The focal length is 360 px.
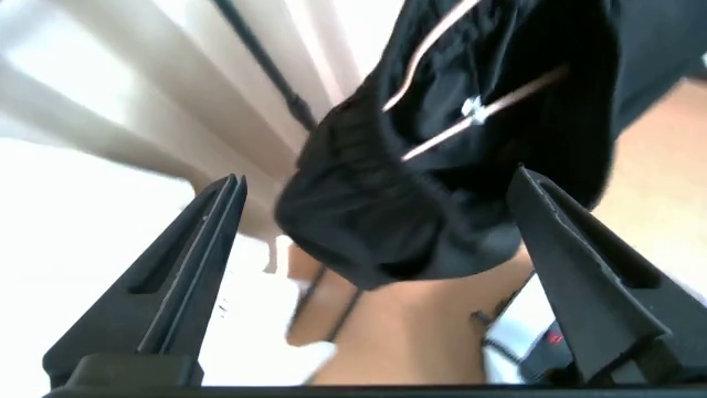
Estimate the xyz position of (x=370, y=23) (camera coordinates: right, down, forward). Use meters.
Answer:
(0.068, -0.557, 1.146)

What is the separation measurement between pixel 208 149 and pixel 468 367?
101.8cm

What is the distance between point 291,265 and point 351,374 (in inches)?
18.17

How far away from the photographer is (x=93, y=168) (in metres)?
0.574

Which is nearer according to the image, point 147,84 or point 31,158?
point 31,158

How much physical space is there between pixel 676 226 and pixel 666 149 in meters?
0.270

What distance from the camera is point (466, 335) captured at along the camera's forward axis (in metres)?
1.195

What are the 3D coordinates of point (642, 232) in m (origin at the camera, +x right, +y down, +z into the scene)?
(0.934, 0.105, 1.144)

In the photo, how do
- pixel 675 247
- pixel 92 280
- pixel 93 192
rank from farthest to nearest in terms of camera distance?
pixel 675 247 → pixel 93 192 → pixel 92 280

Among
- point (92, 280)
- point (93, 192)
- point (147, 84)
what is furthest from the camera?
point (147, 84)

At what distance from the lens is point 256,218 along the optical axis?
3.780ft

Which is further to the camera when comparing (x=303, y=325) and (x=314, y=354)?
(x=303, y=325)

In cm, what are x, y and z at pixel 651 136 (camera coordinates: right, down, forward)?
(104.2, -21.8, 123.8)

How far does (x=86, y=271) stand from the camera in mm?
458

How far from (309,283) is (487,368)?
0.679 m

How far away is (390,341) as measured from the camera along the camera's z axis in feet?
4.136

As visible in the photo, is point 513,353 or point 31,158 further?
point 513,353

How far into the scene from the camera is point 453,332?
1211 millimetres

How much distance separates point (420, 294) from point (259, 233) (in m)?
0.599

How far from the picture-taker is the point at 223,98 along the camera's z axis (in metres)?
0.837

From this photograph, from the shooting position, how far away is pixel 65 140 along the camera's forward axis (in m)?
0.591

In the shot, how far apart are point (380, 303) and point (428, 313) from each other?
0.171 meters

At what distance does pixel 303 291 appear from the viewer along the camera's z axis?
1397 millimetres
